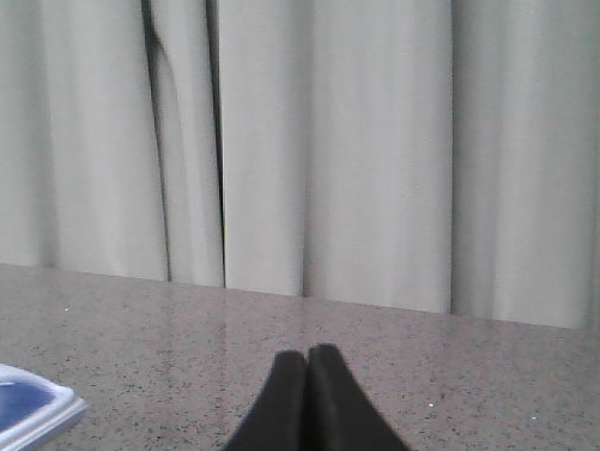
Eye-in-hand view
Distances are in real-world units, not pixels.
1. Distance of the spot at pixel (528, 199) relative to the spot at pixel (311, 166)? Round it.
roughly 0.24 m
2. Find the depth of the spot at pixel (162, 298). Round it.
roughly 0.67 m
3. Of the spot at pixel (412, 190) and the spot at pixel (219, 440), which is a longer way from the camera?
the spot at pixel (412, 190)
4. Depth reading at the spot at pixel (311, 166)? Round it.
roughly 0.68 m
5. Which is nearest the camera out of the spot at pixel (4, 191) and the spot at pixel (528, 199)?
the spot at pixel (528, 199)
